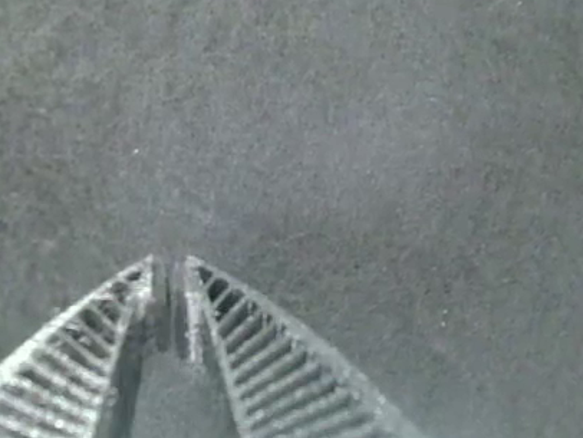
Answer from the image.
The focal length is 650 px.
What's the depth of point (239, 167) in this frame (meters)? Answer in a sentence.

Relative to the camera, point (239, 167) sits at a depth of 0.162 m.

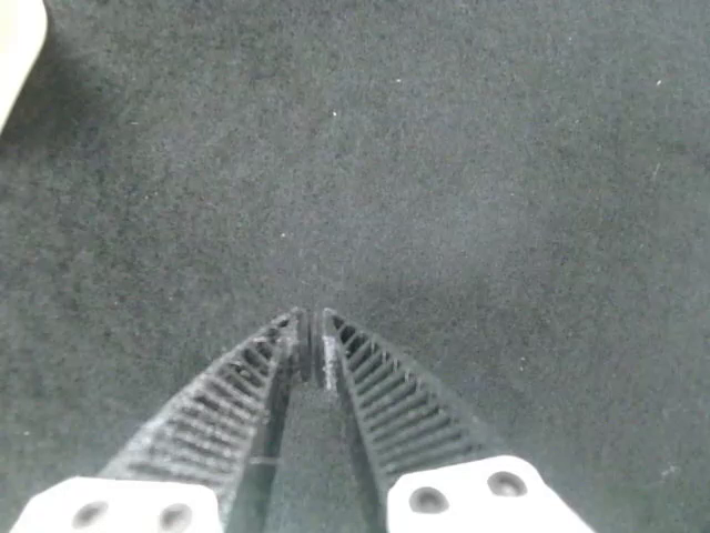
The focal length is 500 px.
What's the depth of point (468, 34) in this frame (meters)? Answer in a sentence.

Relative to the camera, point (468, 34) sits at a depth of 0.172 m.

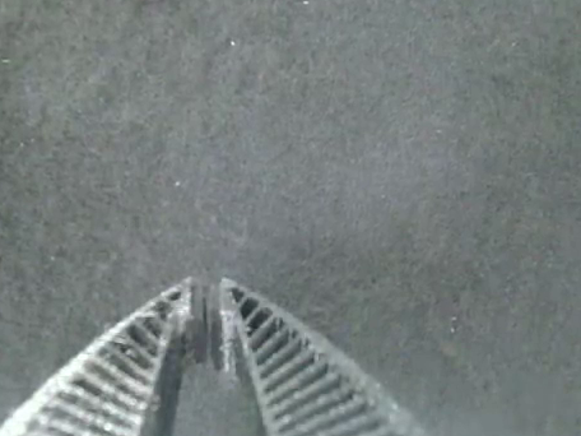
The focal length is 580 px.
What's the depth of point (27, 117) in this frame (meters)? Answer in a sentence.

Relative to the camera, point (27, 117) sits at a depth of 0.149 m.

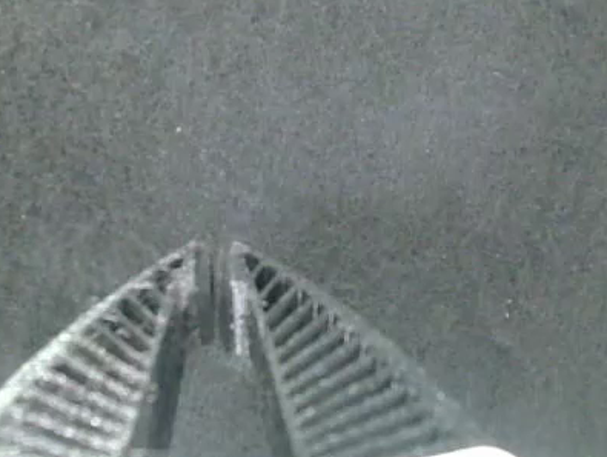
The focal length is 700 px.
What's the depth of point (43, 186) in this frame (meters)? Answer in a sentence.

Relative to the camera, point (43, 186) sits at a depth of 0.150 m.

